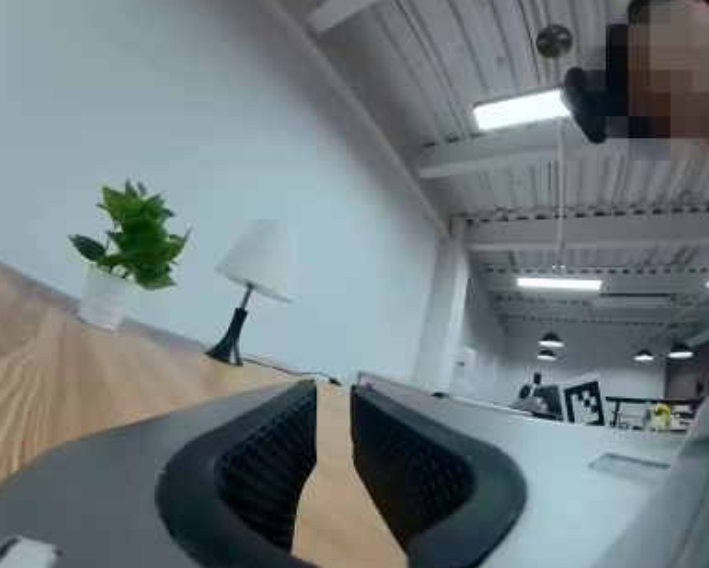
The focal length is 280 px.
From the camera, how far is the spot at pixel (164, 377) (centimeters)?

33.5 cm

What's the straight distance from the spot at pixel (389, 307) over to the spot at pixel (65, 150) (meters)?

2.427 m

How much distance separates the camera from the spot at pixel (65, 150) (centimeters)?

64.4 cm

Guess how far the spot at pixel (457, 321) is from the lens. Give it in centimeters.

314.1 cm

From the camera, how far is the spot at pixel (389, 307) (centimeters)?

250.7 cm

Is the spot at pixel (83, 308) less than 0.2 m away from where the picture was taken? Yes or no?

no

